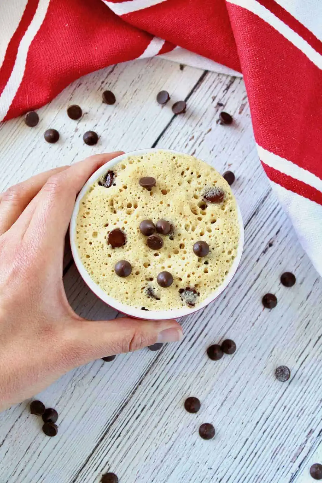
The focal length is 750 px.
Q: how far the chocolate chip mug cake at (x=157, y=231) from the white ramekin at (x=114, y=302)
[millimeters] Format: JSON
A: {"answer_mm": 44}
Q: How wide is the white ramekin at (x=114, y=302), so I know how far to open the claw? [millimeters] Format: JSON
A: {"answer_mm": 87}
Q: What's the grasp width for the chocolate chip mug cake at (x=157, y=231)? [millimeters] Format: JSON
A: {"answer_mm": 87}
